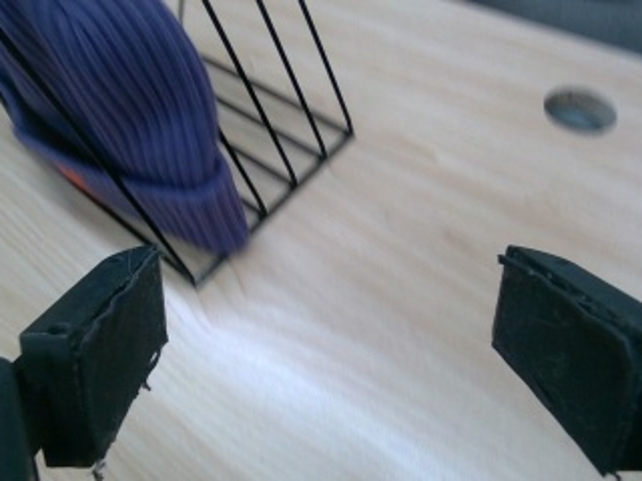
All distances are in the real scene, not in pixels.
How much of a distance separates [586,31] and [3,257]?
1.63 m

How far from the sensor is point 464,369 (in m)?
0.23

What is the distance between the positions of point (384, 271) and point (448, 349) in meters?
0.06

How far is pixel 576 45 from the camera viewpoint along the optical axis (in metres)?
0.37

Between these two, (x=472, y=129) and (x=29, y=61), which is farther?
(x=472, y=129)

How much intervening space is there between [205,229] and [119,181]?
52 mm

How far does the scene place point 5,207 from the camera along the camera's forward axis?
0.948 feet

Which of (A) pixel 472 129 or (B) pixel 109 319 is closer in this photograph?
(B) pixel 109 319

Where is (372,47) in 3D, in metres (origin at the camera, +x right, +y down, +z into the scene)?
(0.043, -0.167, 0.379)

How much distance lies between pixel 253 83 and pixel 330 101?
0.07m

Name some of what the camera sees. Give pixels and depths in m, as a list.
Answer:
- beanie (117, 111): 0.193 m

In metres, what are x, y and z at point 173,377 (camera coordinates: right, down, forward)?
(-0.078, 0.073, 0.225)

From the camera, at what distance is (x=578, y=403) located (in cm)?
7.6

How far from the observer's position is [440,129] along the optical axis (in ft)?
1.06

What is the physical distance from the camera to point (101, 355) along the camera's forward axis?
0.07m

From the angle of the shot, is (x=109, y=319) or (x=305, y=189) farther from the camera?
(x=305, y=189)

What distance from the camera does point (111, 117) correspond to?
195mm

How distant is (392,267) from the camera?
0.857 ft
